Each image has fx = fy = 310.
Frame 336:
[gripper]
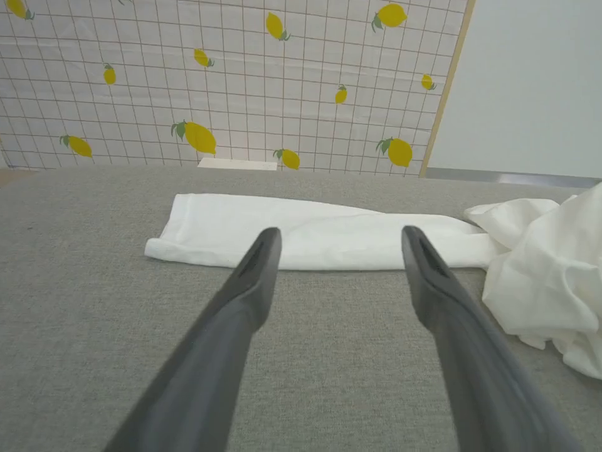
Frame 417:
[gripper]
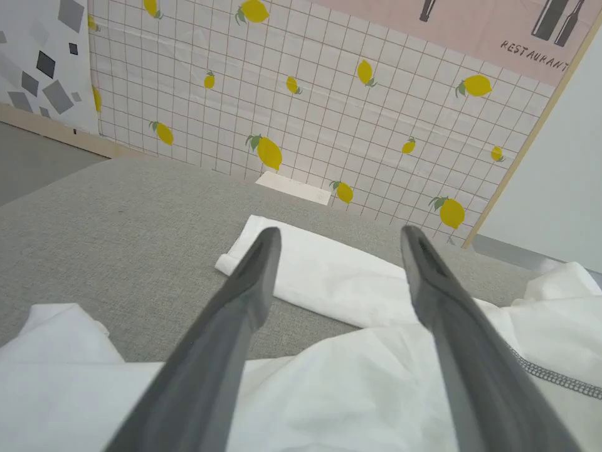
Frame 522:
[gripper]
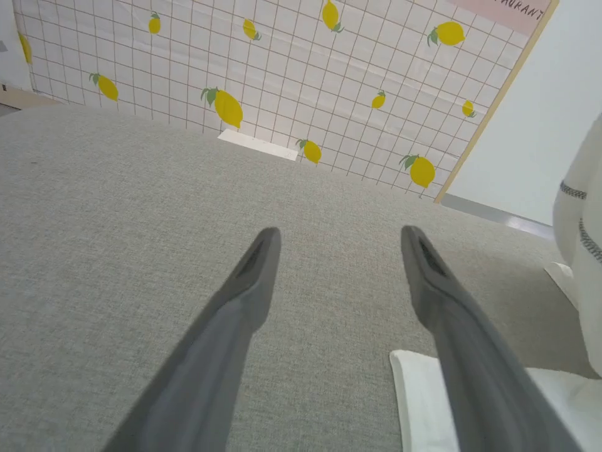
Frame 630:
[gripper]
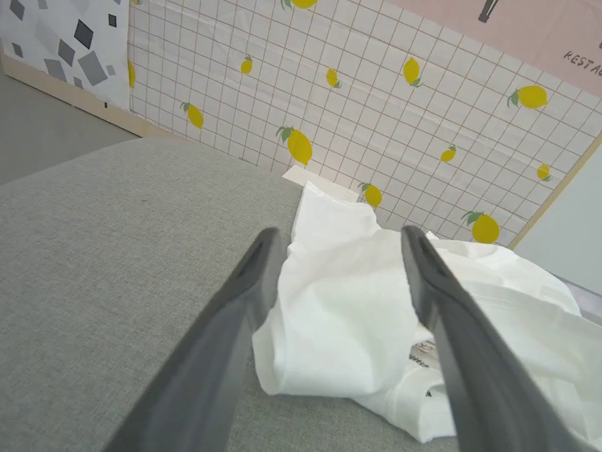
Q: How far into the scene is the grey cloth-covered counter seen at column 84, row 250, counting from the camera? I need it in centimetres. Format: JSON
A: {"value_cm": 23.2}
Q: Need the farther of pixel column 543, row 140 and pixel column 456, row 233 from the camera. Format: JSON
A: {"value": "pixel column 456, row 233"}
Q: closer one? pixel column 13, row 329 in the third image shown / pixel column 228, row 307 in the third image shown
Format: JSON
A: {"value": "pixel column 228, row 307 in the third image shown"}
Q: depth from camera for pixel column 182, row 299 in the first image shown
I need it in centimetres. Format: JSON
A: {"value_cm": 22.8}
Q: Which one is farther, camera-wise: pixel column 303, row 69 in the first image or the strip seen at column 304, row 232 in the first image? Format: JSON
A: {"value": "pixel column 303, row 69 in the first image"}
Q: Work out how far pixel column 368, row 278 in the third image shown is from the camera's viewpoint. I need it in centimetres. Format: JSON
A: {"value_cm": 25.5}
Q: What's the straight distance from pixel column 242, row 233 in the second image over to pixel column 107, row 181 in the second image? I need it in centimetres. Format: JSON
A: {"value_cm": 19.5}
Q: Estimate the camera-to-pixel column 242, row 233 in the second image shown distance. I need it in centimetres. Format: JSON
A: {"value_cm": 33.2}
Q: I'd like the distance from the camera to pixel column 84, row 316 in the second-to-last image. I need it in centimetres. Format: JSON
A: {"value_cm": 17.7}
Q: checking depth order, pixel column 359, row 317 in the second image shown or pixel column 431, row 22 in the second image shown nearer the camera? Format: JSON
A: {"value": "pixel column 359, row 317 in the second image shown"}
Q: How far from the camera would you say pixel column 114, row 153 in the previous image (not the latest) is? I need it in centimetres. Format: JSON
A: {"value_cm": 31.4}
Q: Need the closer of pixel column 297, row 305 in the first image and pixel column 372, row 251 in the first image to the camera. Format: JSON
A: {"value": "pixel column 297, row 305 in the first image"}
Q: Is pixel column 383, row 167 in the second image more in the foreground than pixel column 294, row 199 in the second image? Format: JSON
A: {"value": false}
